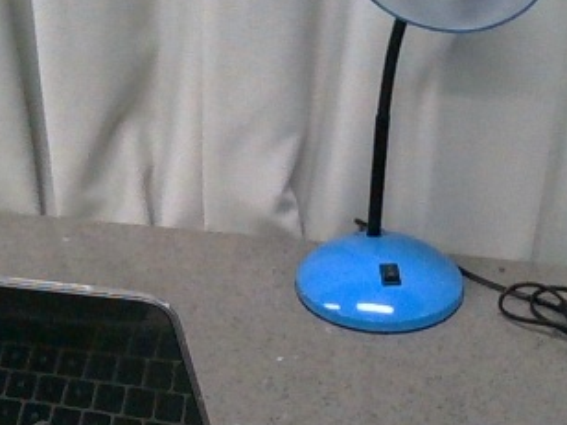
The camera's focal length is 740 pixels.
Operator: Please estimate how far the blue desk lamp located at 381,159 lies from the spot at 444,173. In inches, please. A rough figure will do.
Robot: Best guess: 3 inches.
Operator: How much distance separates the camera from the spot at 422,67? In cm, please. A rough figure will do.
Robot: The spot at 422,67 sits about 61 centimetres away.
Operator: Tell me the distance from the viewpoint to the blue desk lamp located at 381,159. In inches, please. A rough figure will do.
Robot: Somewhere near 24 inches.
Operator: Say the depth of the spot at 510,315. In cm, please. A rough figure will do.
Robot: 58 centimetres.
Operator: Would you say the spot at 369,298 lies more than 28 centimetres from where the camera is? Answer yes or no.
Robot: Yes.
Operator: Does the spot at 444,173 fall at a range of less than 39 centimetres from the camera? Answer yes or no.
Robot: No.
